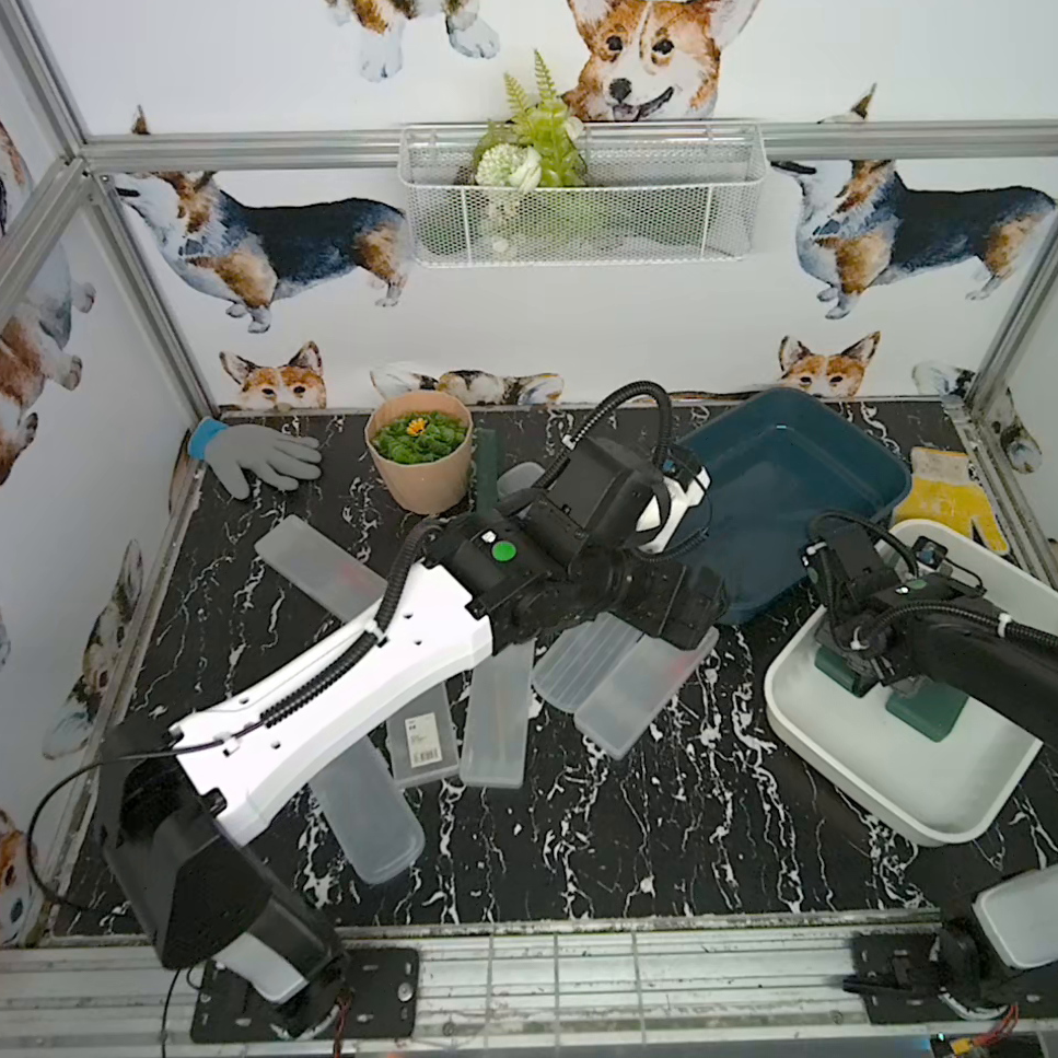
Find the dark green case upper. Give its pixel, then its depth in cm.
(490, 425), 122.8 cm
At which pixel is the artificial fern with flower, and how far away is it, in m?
(526, 169), 0.831 m
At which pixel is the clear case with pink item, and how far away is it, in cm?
(343, 584), 102.5 cm
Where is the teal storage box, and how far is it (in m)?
(817, 486), 1.077 m
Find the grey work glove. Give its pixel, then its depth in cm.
(240, 452), 118.6 cm
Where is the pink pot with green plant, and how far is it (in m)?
(421, 442), 1.033 m
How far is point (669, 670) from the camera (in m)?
0.951
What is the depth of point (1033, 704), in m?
0.539
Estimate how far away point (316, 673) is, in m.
0.460
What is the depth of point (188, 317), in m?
1.134
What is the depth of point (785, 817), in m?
0.858
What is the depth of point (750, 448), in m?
1.170
